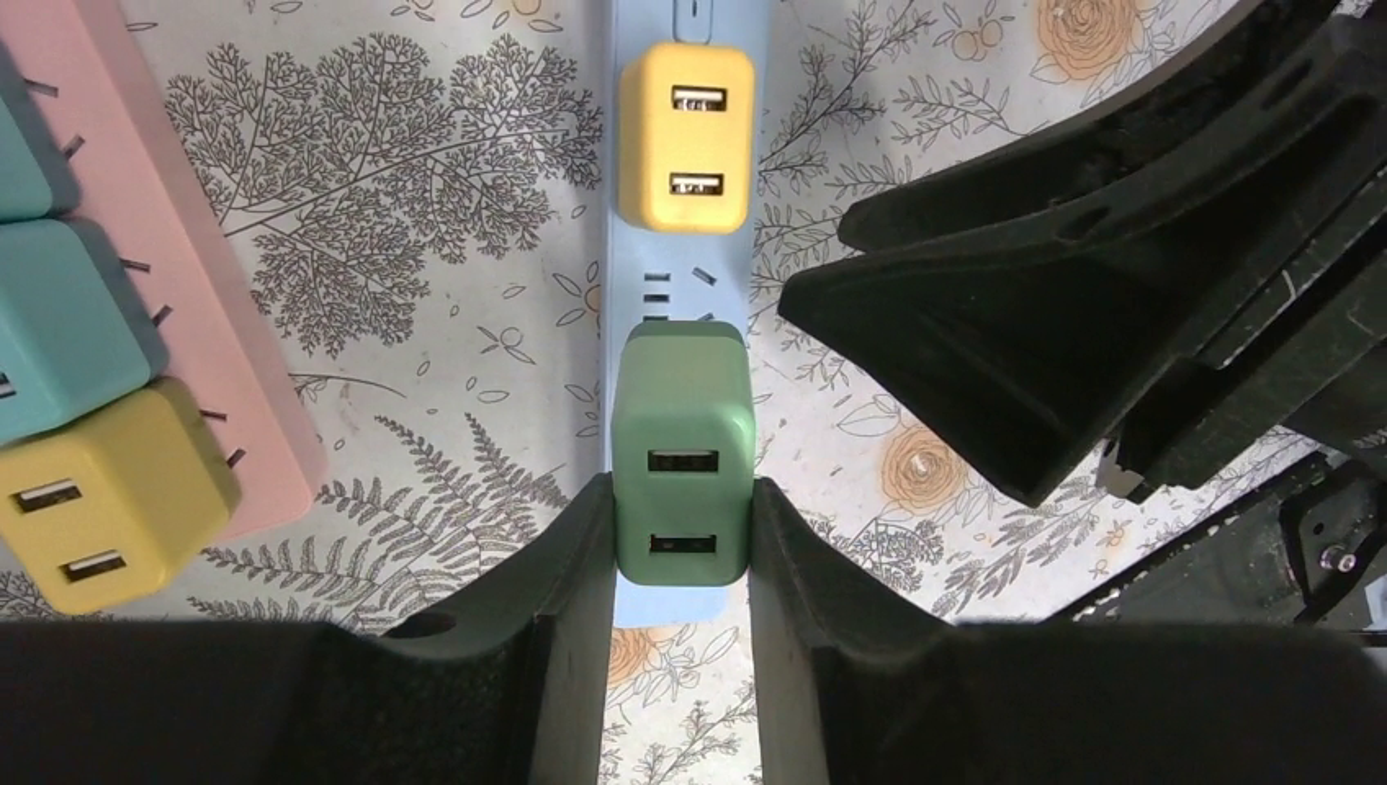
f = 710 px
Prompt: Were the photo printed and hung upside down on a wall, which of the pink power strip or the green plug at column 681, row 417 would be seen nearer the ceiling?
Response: The green plug

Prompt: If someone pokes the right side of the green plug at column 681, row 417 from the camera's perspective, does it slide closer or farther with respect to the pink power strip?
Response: Closer

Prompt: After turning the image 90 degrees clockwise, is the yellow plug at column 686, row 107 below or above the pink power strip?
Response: Below

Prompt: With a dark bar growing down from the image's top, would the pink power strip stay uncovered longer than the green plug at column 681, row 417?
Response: No

